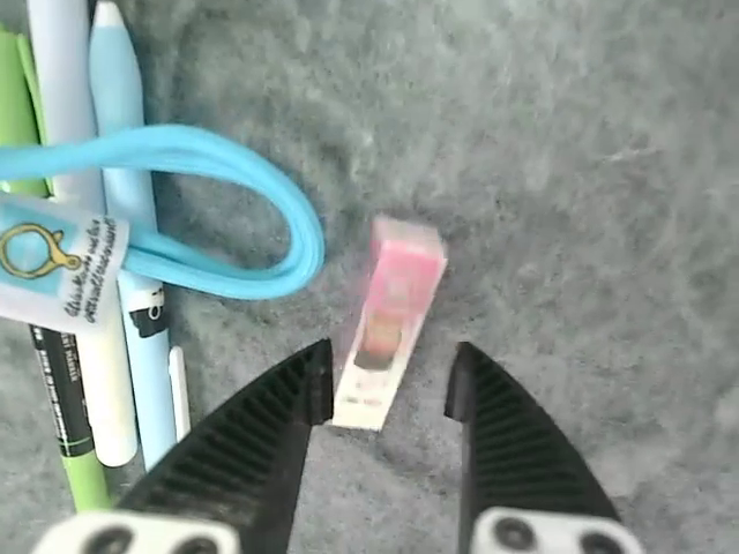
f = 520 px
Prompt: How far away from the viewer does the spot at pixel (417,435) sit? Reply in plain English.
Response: I'd say 16.6 centimeters.

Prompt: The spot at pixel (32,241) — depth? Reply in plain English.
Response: The camera is 12.1 centimeters from the spot at pixel (32,241).

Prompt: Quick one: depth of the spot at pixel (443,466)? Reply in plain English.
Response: The camera is 16.8 centimeters from the spot at pixel (443,466).

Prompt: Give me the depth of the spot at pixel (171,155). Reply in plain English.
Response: It's roughly 13.4 centimeters from the lens.

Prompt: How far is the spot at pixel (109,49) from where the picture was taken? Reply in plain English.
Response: Estimated at 13.9 centimeters.

